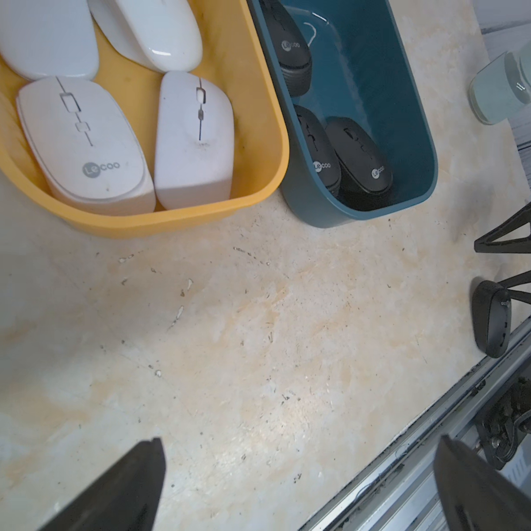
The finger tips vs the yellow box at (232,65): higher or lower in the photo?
Lower.
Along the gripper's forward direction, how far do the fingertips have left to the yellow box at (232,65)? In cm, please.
About 21.8cm.
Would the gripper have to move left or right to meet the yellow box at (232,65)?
Left.
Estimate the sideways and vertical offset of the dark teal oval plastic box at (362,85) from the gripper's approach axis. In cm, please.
Right by 8.1cm, then up by 11.8cm.
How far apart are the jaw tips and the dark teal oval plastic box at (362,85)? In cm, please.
About 35.4cm.
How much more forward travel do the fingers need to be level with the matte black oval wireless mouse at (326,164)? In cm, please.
About 22.6cm.
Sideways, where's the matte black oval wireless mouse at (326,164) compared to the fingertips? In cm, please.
Right by 3.4cm.
